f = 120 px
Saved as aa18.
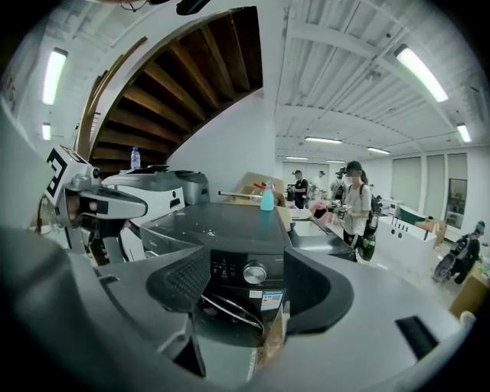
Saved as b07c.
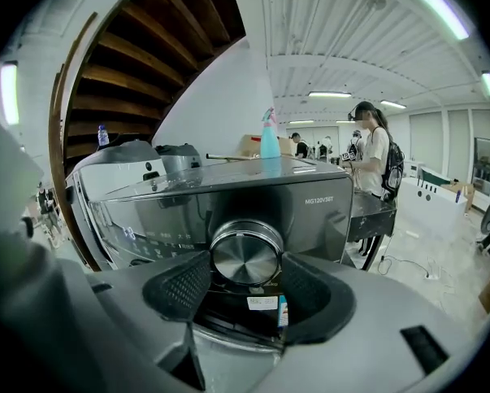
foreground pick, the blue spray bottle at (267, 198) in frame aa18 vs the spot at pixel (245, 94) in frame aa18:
blue spray bottle at (267, 198) in frame aa18
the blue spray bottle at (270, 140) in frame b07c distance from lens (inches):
18.2
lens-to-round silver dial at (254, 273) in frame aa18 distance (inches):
10.8
